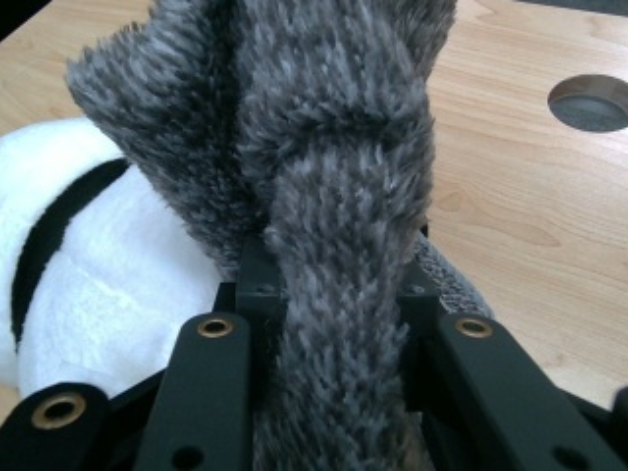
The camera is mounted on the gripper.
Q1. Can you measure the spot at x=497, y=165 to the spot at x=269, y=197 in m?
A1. 0.214

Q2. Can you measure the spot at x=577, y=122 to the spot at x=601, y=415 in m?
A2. 0.254

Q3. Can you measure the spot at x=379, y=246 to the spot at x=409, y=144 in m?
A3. 0.018

